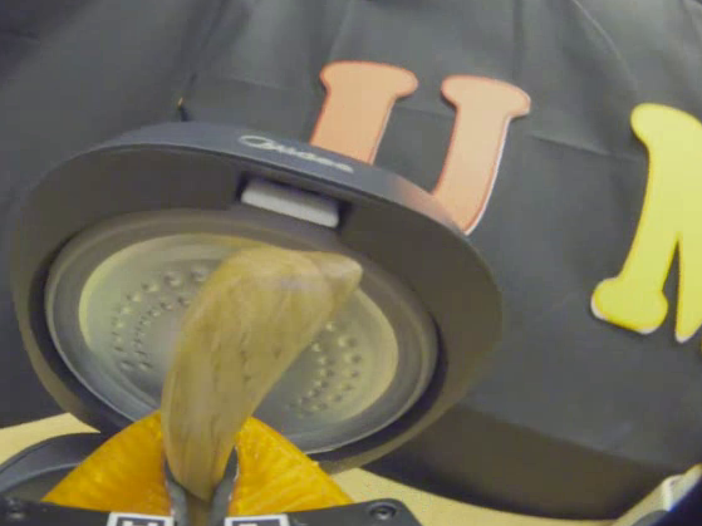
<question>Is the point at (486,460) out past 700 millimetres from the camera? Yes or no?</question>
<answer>no</answer>
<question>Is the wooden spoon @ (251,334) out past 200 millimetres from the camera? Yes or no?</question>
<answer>no</answer>
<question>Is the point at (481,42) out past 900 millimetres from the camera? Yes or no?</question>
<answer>no</answer>
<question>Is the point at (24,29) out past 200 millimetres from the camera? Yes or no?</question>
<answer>yes</answer>
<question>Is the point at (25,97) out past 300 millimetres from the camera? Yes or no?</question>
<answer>yes</answer>
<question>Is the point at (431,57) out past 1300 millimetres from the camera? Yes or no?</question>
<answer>no</answer>
